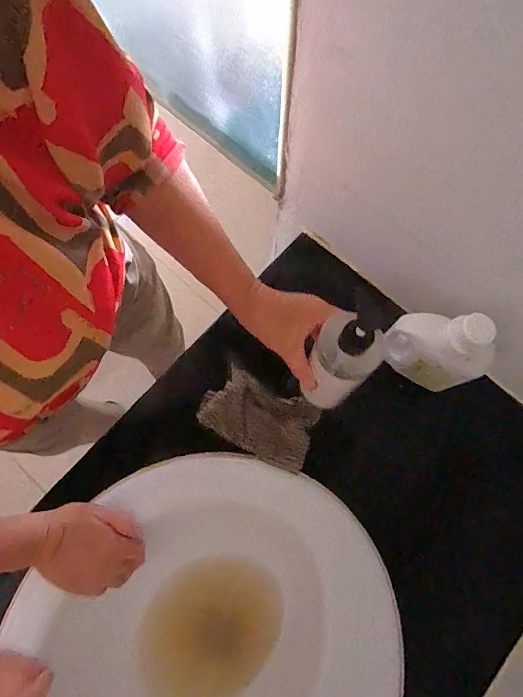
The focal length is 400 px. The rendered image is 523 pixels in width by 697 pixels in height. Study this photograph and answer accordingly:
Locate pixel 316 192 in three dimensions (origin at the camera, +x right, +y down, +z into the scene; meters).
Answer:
(0.075, -0.213, 0.542)

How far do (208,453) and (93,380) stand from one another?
0.84 meters

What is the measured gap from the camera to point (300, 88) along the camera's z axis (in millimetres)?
422

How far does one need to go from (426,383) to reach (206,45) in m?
0.50

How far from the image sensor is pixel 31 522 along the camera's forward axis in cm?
44.1

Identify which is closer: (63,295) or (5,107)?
(5,107)

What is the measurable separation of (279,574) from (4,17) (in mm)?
607

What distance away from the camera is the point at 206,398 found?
1.799 feet

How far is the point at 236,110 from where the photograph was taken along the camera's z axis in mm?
519

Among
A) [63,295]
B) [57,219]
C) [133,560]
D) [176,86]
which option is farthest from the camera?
[176,86]

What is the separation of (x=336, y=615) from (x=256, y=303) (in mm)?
414

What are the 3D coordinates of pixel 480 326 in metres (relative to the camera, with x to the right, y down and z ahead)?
(0.222, -0.023, 0.402)

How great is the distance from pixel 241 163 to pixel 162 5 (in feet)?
0.67

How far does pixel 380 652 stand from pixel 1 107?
0.62 m

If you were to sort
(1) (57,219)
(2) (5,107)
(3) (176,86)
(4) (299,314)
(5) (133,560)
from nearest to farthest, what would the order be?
1. (2) (5,107)
2. (1) (57,219)
3. (4) (299,314)
4. (5) (133,560)
5. (3) (176,86)

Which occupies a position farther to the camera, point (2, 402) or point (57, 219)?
point (2, 402)

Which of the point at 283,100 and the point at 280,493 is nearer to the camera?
the point at 283,100

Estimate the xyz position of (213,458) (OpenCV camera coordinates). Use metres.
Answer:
(-0.067, 0.152, 0.547)

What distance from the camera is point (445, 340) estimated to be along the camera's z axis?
42.3 cm

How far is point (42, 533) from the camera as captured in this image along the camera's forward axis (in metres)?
0.44

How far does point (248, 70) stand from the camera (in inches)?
17.80

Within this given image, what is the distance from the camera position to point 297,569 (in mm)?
540

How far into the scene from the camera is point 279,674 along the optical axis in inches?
20.15
